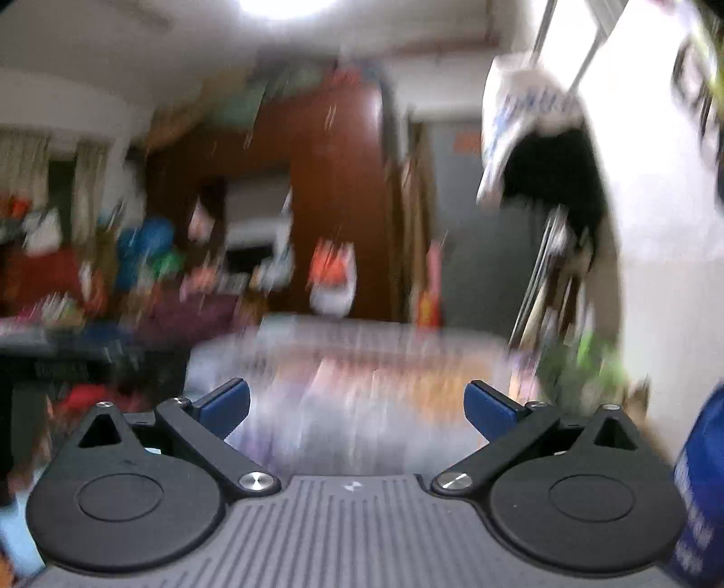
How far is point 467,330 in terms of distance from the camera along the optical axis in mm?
2545

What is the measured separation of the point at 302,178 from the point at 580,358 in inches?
93.22

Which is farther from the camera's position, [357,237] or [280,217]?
[280,217]

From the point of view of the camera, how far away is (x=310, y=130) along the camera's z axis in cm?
240.2

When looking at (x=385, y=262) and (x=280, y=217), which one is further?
(x=280, y=217)

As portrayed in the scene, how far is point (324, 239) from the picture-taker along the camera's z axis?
2497 millimetres

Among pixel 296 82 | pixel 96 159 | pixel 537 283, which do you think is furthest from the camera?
pixel 96 159

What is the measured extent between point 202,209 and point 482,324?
9.165 ft

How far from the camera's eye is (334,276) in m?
2.423

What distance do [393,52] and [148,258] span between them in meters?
2.995

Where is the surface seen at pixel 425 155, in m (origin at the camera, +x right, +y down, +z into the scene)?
(0.556, -1.225, 2.579)

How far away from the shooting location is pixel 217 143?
269.0 cm

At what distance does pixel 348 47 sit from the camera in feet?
8.456

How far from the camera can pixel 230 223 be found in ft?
10.775

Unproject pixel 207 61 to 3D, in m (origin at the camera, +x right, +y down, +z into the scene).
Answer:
(-1.564, -2.509, 2.582)

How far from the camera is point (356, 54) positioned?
2.571 metres

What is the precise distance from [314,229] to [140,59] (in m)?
2.772

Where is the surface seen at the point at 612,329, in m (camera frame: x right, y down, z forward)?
(0.881, 0.093, 0.920)

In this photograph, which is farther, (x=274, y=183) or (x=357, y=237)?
(x=274, y=183)

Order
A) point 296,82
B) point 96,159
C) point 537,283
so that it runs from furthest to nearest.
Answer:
1. point 96,159
2. point 296,82
3. point 537,283

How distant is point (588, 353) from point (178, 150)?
365.3cm

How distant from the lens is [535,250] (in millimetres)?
2346

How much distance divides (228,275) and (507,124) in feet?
9.167
